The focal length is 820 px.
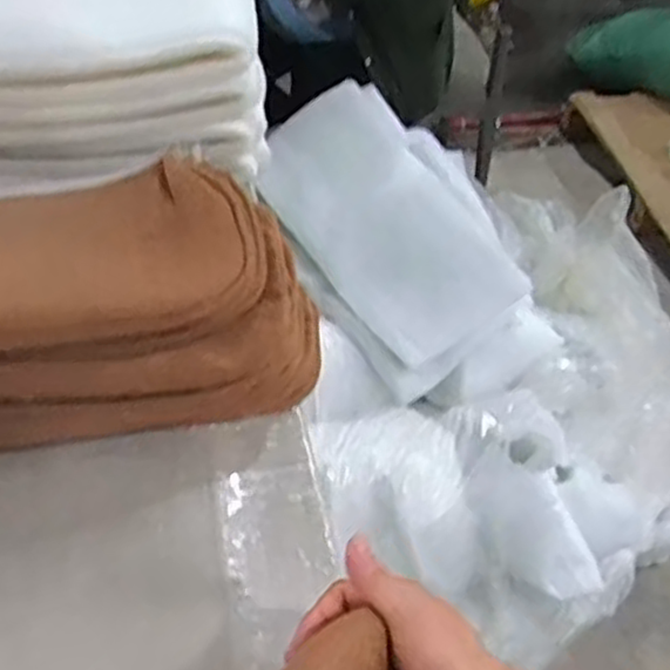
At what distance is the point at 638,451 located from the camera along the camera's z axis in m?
1.382

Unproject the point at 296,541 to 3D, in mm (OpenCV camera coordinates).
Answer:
(-35, 185, 740)

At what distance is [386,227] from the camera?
1.399 m

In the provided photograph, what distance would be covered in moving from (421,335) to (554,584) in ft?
1.444

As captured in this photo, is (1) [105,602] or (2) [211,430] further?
(2) [211,430]

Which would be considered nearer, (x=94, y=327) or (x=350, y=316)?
(x=94, y=327)

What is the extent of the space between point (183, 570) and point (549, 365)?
92.3cm

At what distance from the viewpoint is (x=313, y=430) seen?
1.144 metres

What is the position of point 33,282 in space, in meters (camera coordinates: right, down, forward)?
(-0.269, -0.047, 0.732)

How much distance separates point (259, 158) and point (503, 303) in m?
0.564

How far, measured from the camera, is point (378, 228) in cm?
140.4

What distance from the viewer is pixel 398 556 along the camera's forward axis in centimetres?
112.4

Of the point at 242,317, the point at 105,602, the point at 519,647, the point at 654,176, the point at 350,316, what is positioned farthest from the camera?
the point at 654,176

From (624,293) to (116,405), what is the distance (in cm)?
111.7

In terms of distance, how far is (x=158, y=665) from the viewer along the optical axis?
63.9 centimetres

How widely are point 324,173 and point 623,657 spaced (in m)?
1.000

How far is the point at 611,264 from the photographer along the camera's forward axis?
1601 mm

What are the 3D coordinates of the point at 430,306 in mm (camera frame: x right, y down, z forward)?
(158, -47, 1366)

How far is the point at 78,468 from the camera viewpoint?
2.487 ft

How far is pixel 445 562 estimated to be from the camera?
1165mm

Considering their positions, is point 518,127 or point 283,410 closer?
point 283,410

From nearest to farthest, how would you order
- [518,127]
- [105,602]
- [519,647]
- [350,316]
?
1. [105,602]
2. [519,647]
3. [350,316]
4. [518,127]

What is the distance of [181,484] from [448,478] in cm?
53.6
